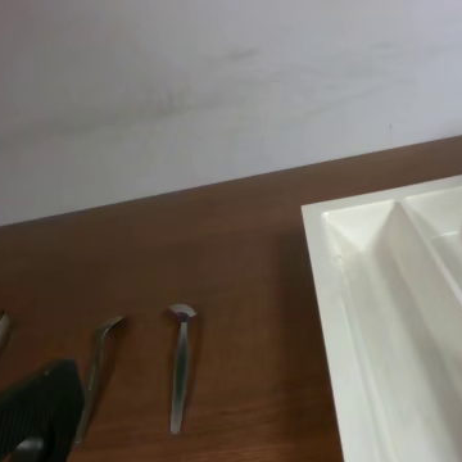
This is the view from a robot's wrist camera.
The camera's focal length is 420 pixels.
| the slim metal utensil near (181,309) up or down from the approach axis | down |
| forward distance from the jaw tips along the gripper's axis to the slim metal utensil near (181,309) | 25 centimetres |
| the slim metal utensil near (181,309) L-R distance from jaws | 9 centimetres left |
